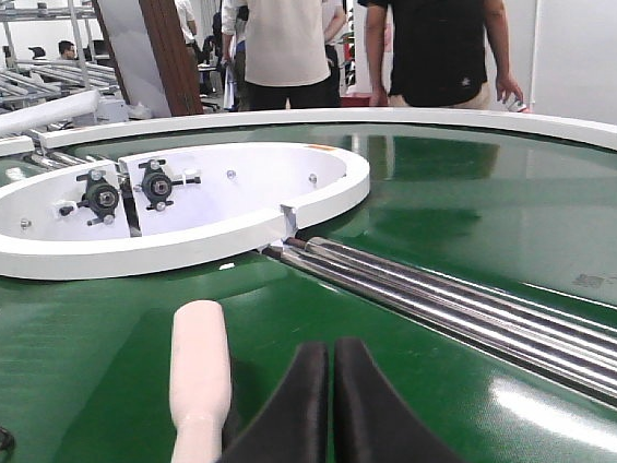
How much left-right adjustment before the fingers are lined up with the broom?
Left: 2.9 inches
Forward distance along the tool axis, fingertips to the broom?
6.8 inches
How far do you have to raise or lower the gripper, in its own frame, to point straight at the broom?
Down: 4.9 inches
